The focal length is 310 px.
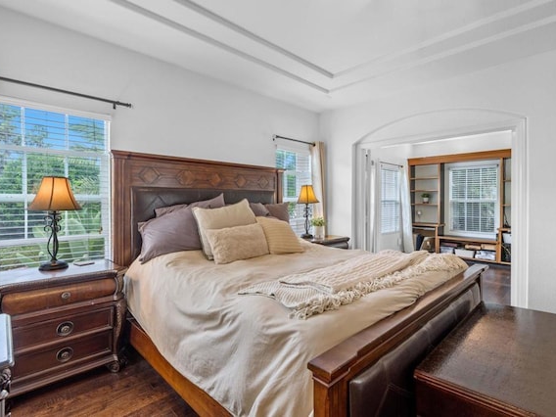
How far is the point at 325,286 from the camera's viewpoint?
1.50 m

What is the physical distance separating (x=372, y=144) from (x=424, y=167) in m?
3.45

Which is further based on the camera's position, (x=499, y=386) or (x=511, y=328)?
(x=511, y=328)

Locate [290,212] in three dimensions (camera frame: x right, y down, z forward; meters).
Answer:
(0.18, 0.06, 4.46)

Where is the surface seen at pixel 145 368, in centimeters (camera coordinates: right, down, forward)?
(-101, 122, 238)

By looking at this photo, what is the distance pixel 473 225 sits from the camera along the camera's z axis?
6472mm

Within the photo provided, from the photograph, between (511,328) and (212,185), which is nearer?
(511,328)

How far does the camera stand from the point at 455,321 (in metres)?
1.78

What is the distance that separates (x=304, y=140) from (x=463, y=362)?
377 cm

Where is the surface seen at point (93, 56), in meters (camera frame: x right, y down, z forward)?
(-1.59, -1.31, 2.69)

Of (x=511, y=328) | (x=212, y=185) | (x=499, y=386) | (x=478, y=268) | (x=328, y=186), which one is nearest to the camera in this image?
(x=499, y=386)

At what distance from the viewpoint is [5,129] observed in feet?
7.65

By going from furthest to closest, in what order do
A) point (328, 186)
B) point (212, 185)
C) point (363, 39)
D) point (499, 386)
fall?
point (328, 186)
point (212, 185)
point (363, 39)
point (499, 386)

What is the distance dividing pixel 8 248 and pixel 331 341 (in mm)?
2528

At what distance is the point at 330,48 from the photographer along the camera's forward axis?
2913 millimetres

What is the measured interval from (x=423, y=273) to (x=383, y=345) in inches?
32.6

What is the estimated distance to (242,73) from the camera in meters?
3.38

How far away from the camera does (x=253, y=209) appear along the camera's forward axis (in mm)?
3318

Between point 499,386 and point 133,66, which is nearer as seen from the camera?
point 499,386

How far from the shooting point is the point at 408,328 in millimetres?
1371

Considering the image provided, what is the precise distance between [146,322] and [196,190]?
145 cm

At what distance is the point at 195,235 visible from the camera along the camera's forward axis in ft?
8.54

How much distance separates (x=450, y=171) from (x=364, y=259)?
5.73 metres
